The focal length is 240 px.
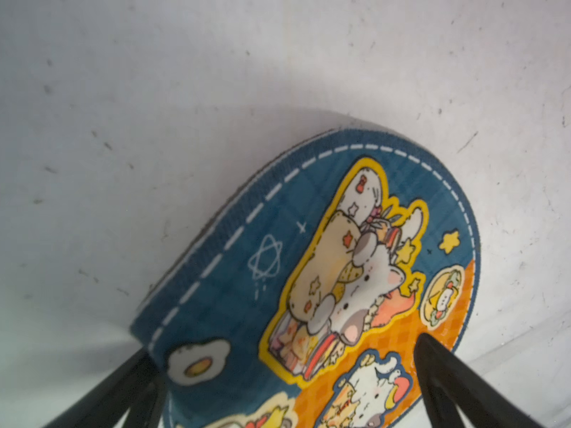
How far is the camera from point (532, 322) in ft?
0.543

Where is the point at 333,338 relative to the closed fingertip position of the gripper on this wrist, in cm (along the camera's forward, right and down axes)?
(1.6, 1.7, 0.5)

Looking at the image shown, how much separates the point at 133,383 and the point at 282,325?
0.165 feet

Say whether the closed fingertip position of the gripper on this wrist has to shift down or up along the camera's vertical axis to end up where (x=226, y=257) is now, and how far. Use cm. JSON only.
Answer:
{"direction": "up", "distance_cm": 3.6}

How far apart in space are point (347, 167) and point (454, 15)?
0.221 feet

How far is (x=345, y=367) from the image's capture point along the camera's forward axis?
0.397ft

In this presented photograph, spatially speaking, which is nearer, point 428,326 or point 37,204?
point 37,204

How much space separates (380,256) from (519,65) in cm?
10.0

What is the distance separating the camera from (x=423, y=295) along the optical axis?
0.399ft

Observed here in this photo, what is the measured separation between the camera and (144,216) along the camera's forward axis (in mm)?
81

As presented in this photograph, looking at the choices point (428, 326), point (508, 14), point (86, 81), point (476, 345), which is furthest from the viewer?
point (476, 345)

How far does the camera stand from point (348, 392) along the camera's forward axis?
0.418 ft

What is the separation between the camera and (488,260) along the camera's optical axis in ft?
0.437

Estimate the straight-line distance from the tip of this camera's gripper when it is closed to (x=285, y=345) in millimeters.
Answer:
8

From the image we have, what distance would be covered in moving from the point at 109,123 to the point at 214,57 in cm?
3.5

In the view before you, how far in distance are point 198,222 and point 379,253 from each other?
0.250 ft

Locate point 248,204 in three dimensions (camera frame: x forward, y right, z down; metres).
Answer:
(0.083, -0.013, -0.003)

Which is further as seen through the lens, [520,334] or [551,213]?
[520,334]

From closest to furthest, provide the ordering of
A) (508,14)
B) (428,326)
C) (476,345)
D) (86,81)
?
(86,81) < (508,14) < (428,326) < (476,345)

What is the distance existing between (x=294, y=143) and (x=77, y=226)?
73 millimetres

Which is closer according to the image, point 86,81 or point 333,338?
point 86,81

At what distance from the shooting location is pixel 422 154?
98mm

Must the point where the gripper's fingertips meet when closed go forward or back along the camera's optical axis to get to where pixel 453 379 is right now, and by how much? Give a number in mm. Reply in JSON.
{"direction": "back", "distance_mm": 24}

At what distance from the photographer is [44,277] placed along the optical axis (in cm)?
7.9

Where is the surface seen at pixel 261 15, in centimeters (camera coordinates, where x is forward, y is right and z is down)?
(7.2, -0.7, -5.6)

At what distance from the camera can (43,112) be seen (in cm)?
6.7

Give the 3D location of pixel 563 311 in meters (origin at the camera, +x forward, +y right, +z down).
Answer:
(0.173, 0.214, 0.070)
